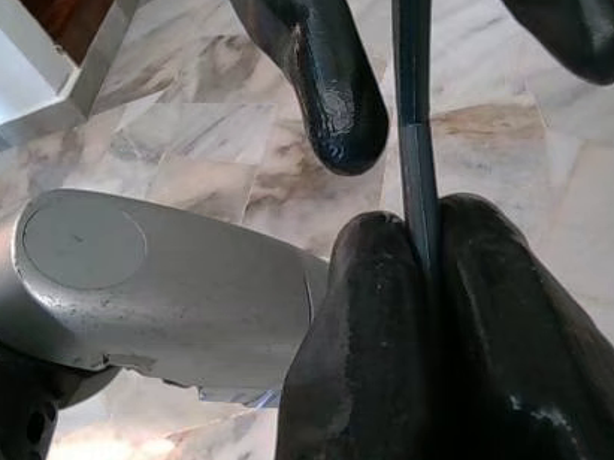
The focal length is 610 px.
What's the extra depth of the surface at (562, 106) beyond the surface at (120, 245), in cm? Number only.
79.3
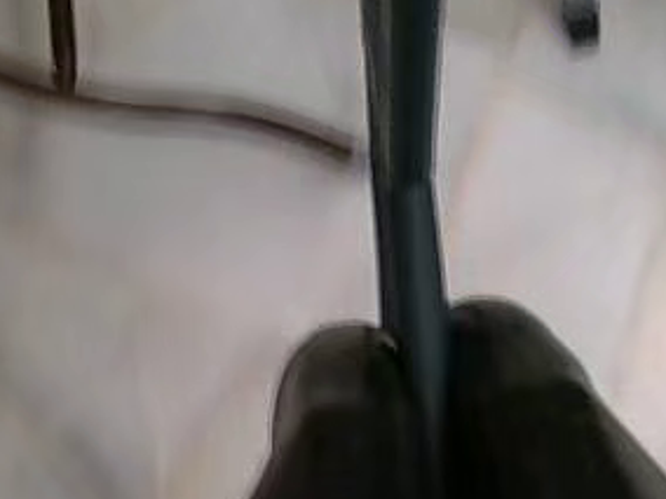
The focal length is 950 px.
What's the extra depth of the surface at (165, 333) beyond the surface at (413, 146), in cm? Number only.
60.5
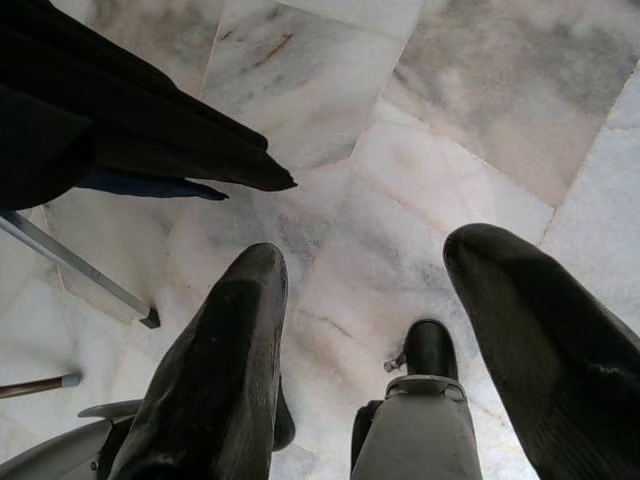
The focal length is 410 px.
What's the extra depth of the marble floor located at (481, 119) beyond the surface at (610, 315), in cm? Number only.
55.3
